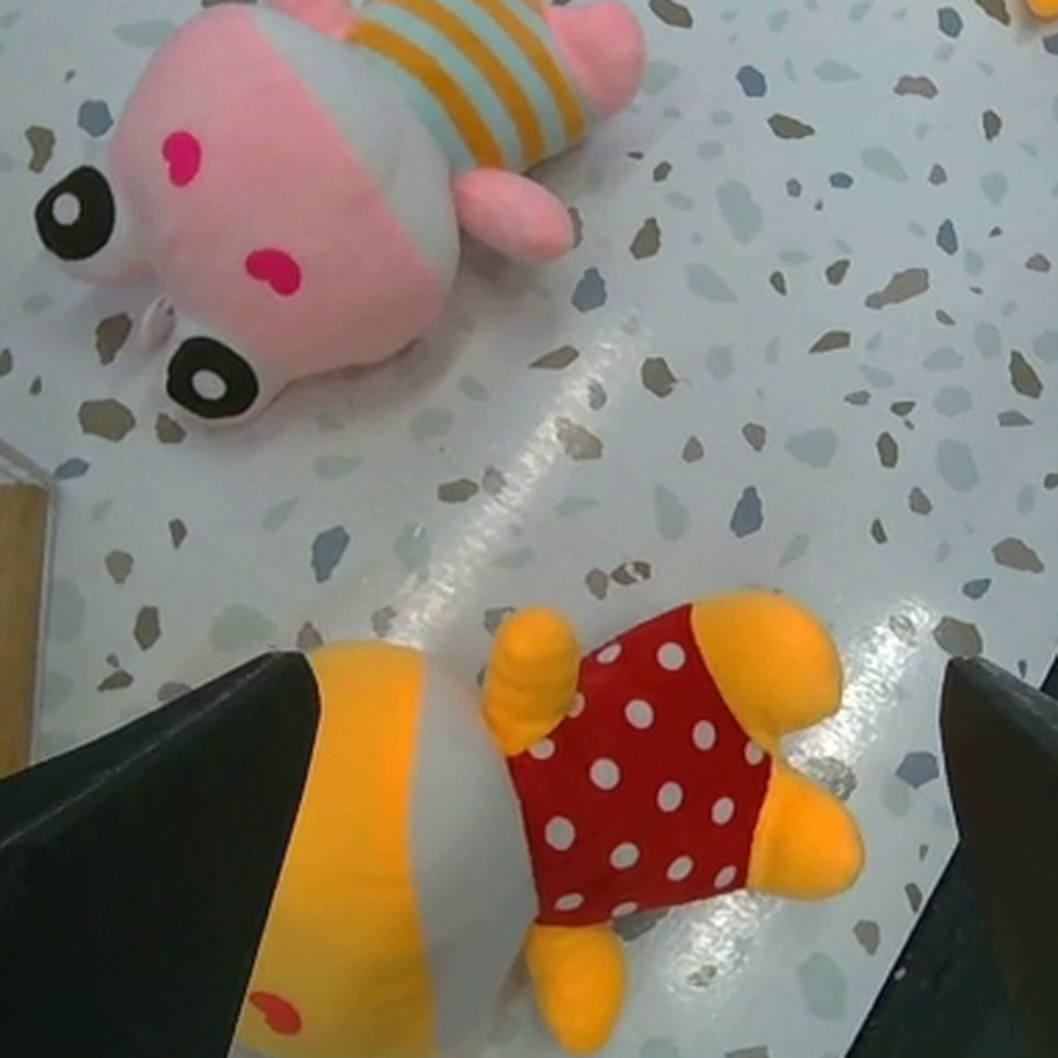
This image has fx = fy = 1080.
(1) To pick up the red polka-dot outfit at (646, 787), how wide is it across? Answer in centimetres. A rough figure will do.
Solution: 7
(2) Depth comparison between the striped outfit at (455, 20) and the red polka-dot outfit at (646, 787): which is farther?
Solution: striped outfit
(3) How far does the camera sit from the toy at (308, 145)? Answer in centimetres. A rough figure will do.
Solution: 31
